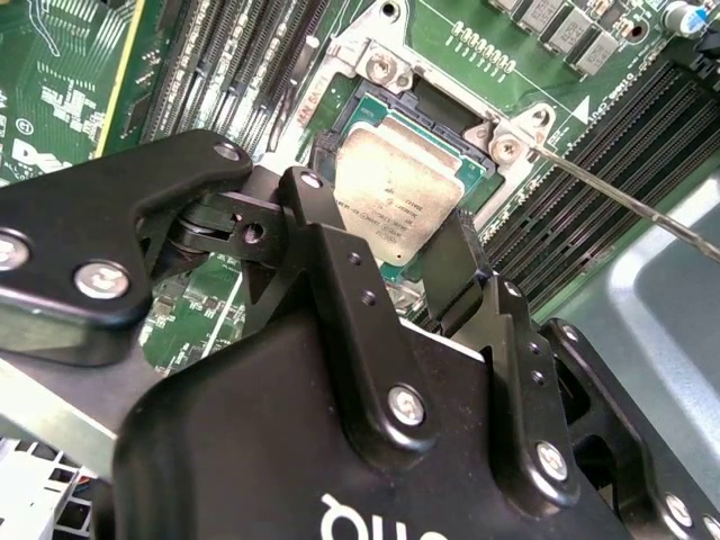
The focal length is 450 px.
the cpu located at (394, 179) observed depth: 14.7 cm.
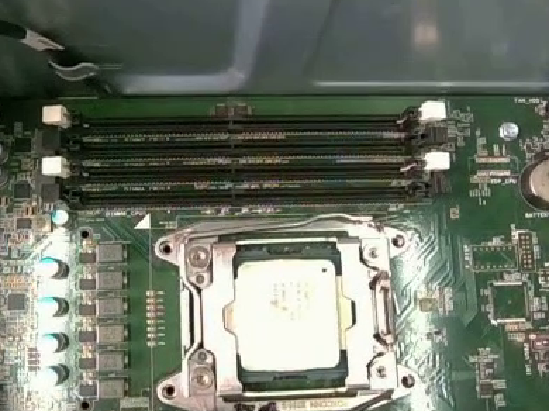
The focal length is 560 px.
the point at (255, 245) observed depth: 22.4 cm.
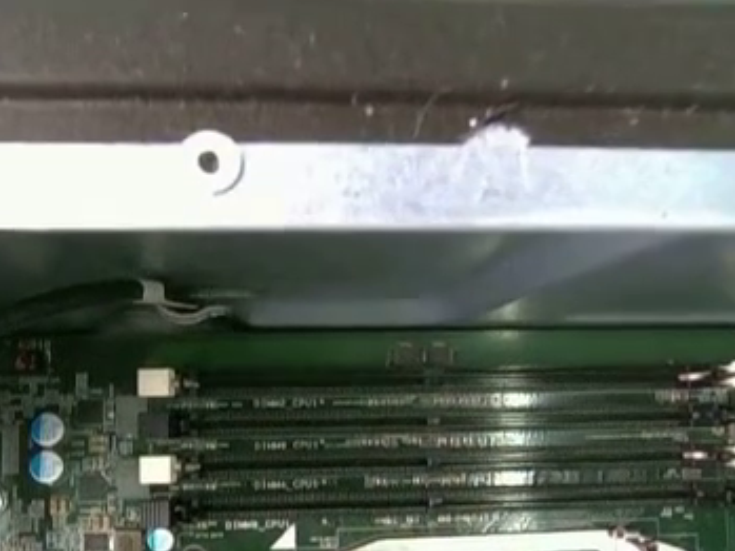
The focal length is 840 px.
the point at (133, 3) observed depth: 6.5 cm.
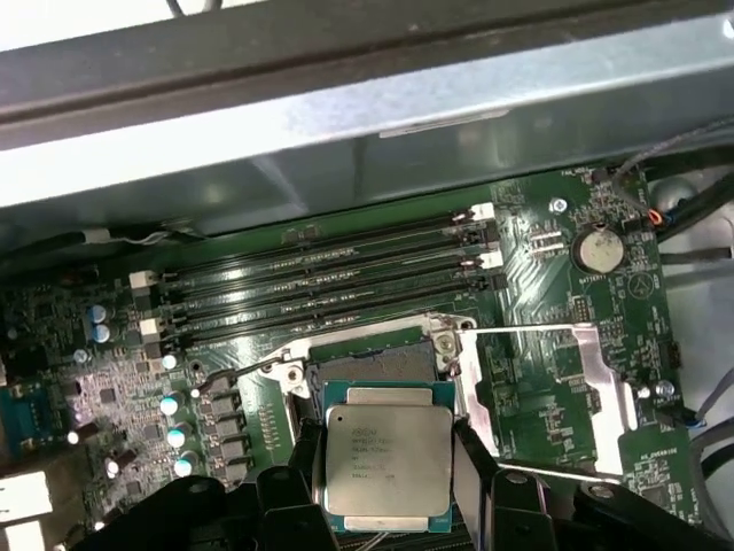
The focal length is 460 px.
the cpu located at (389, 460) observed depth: 14.9 cm.
